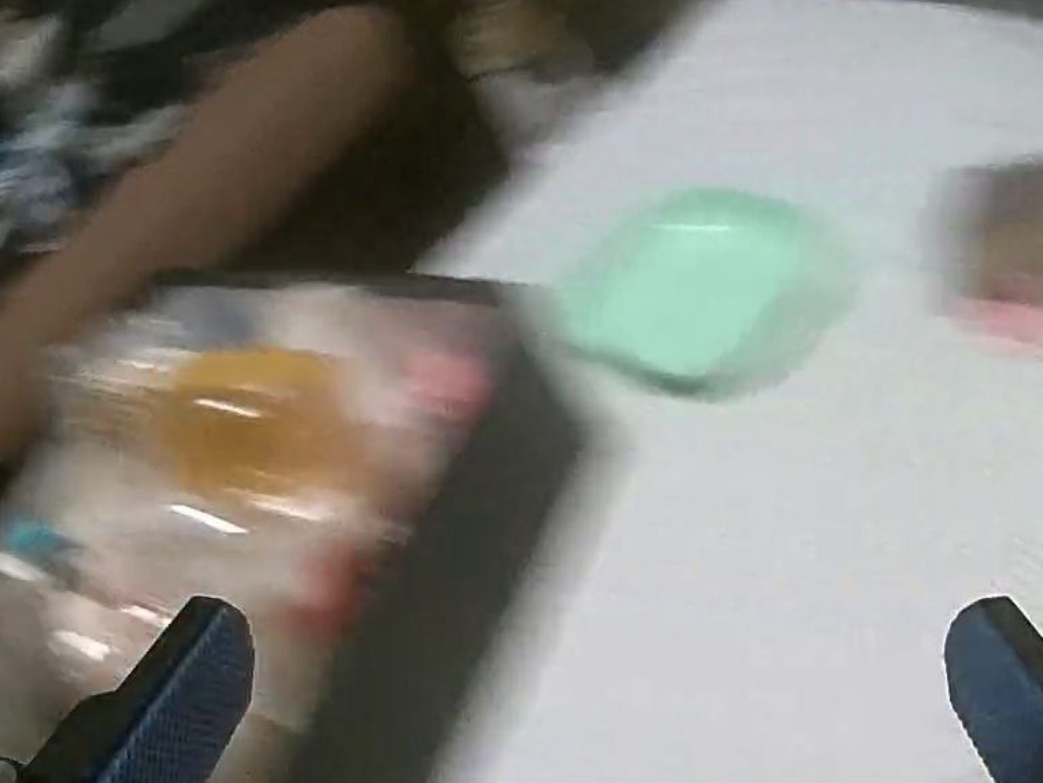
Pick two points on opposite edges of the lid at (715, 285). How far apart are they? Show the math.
Physical span ≈ 13.9 cm
Edge pixels: (619, 374), (802, 207)
Span in the image = √((802 - 619)² + (374 - 207)²) = 248 px
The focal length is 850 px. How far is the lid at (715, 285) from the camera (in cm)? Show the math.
Distance = focal length · physical span / span in the image = 850 · 13.9 / 248 = 47.6 cm
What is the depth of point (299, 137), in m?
0.91
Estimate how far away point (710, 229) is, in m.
0.48
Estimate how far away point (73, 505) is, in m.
0.36
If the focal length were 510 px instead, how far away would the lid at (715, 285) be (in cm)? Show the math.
Distance = focal length · physical span / span in the image = 510 · 13.9 / 248 = 28.6 cm
